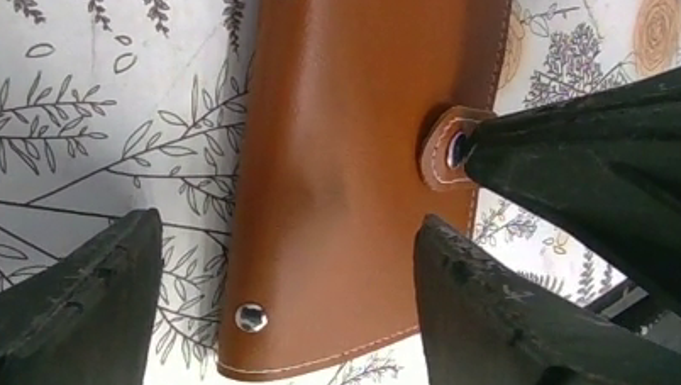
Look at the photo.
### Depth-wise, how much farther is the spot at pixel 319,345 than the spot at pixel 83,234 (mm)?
37

